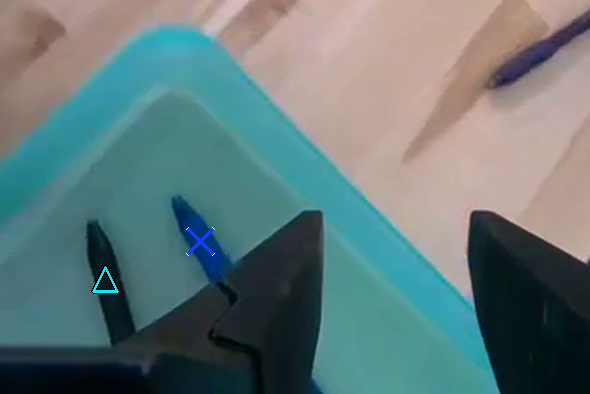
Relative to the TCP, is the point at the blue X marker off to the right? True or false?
False.
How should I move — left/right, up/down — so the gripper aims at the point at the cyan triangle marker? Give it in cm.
Left: 11.3 centimeters; down: 7.5 centimeters.
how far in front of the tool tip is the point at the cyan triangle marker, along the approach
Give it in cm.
Approximately 9.7 centimeters.
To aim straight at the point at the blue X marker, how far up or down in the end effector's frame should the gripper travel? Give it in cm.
Down: 6.7 centimeters.
